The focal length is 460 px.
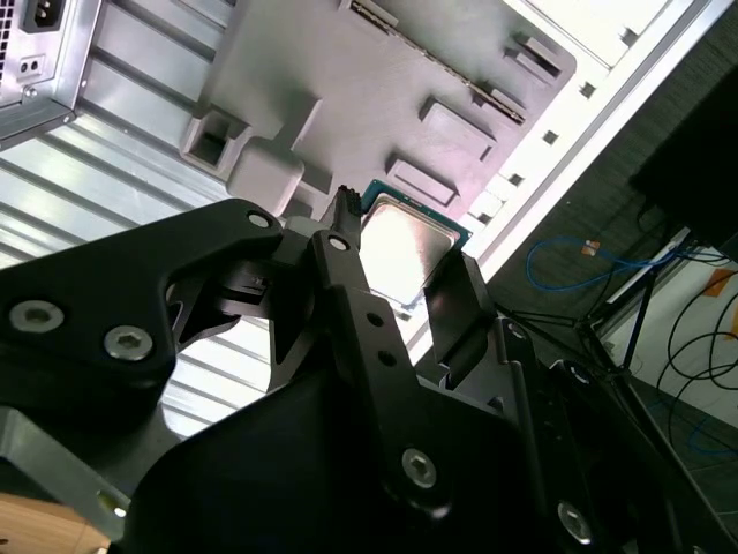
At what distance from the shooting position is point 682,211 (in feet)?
3.514

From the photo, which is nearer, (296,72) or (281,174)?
(281,174)

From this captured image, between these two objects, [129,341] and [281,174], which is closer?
[129,341]

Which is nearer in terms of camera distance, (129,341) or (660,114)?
(129,341)

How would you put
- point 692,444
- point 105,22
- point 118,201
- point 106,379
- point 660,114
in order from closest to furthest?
point 106,379, point 105,22, point 118,201, point 660,114, point 692,444

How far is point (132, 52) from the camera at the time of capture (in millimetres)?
316

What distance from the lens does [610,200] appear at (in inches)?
50.33

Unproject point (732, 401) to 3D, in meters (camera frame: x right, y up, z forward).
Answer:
(1.225, -0.428, 1.515)

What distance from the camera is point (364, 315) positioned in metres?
0.091

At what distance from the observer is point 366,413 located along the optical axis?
7.2 centimetres

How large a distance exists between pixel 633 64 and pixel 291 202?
0.267 m

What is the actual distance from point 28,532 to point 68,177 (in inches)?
33.60

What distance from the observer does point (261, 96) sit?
1.069ft

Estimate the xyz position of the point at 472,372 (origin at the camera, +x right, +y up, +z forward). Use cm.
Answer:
(2.8, -2.7, 12.3)

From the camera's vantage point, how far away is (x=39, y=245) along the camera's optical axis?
396mm

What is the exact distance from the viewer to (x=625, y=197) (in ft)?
4.184

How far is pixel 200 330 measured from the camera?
0.112 m

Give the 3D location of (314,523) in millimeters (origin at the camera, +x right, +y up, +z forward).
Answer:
(-7, -33, 61)

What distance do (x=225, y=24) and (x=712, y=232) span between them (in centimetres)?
106.0

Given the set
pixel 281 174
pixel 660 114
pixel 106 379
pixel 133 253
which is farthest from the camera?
pixel 660 114

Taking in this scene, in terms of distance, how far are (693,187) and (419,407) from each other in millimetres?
1270

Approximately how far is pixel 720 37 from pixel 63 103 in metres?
1.341

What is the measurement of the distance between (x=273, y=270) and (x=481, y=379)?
0.058m
